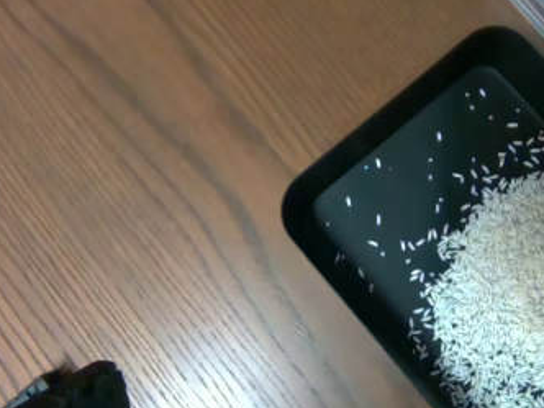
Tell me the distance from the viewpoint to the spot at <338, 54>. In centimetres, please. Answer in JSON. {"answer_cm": 36.3}
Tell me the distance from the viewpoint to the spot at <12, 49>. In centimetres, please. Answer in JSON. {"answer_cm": 40.5}
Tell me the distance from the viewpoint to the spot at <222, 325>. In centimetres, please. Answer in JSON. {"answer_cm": 35.2}
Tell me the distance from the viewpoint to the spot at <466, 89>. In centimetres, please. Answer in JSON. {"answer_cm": 34.1}
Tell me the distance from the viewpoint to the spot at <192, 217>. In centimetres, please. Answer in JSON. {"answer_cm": 36.5}
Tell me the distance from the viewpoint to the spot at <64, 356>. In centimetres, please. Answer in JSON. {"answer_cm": 36.7}
